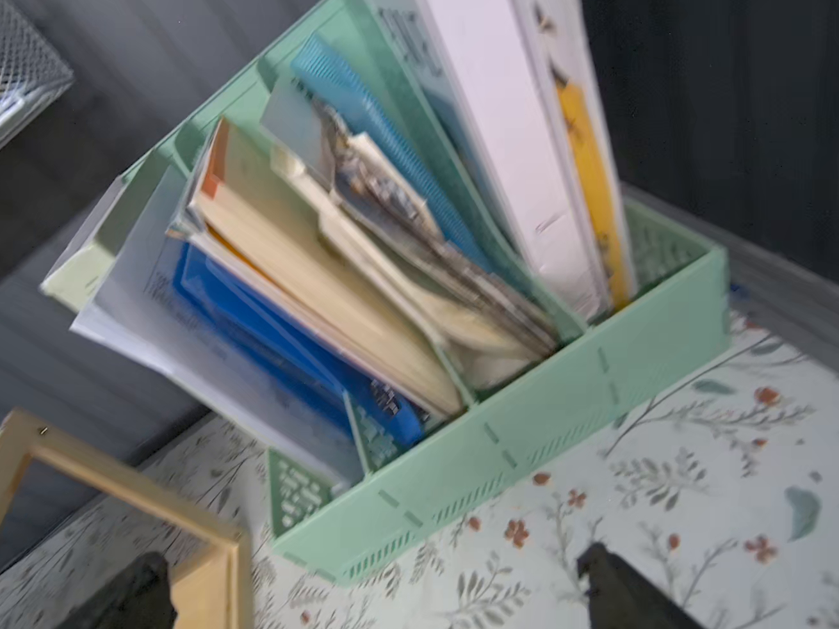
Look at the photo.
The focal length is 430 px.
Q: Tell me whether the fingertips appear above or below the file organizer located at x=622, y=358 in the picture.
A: Below.
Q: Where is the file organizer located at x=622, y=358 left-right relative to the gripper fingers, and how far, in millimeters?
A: Right by 156 mm.
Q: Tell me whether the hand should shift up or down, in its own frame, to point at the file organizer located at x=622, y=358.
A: Down.
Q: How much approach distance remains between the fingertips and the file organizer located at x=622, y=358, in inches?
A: Around 7 in.
